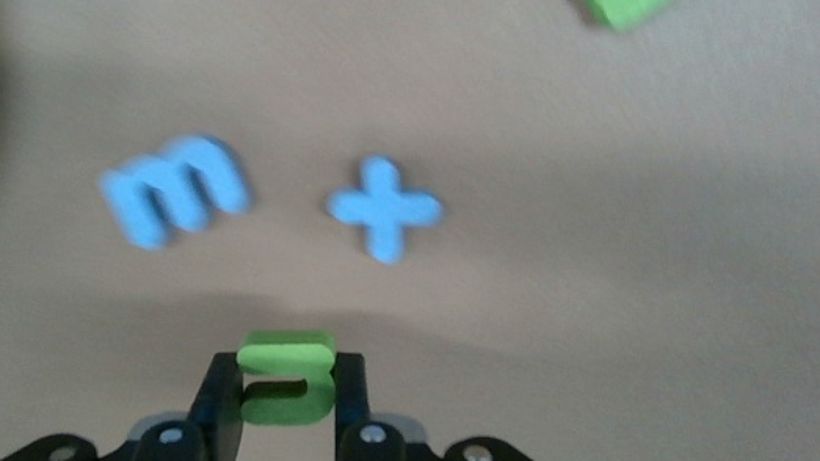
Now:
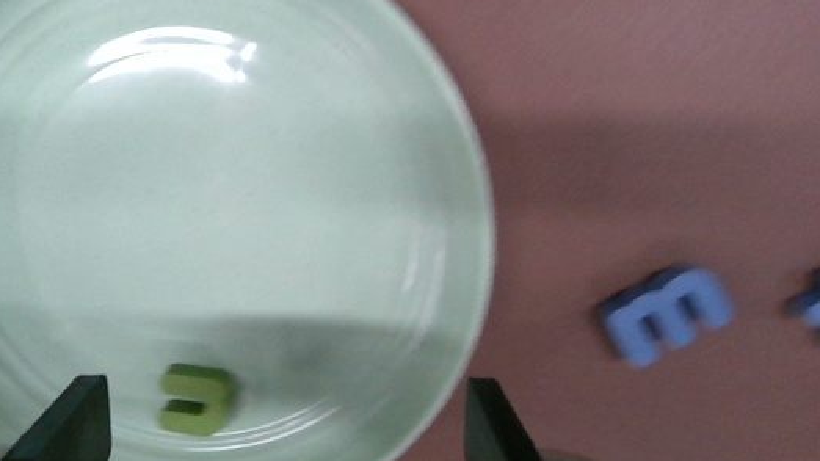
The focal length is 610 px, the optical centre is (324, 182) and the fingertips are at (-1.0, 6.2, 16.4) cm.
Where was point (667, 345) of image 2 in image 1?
[172, 224]
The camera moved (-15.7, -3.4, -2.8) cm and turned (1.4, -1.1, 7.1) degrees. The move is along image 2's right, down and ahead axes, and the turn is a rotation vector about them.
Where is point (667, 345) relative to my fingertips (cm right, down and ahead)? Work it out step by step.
Match in image 1: (172, 224)
Lens distortion: small
With the camera's turn undone = (172, 224) rotated by (-1.4, 1.1, -7.1) degrees = (191, 256)
Disparity in x = 191 - 667 = -476 px
Pixels from centre = 191 - 324 = -133 px
Depth = (focal length * move right - pixels from centre * move ahead) / disparity = (610 * (-15.7) - (-133) * (-2.8)) / (-476) = (-9577 - 372.4) / (-476) = -9949.4 / (-476) = 20.9 cm
Right of the camera ~ 11.9 cm
Down from the camera ~ 5.7 cm
From the fingertips = (right, down, depth) - fingertips = (11.9, 5.7, 20.9) - (-1.0, 6.2, 16.4) = (12.9, -0.5, 4.5) cm
Between the fingers? no
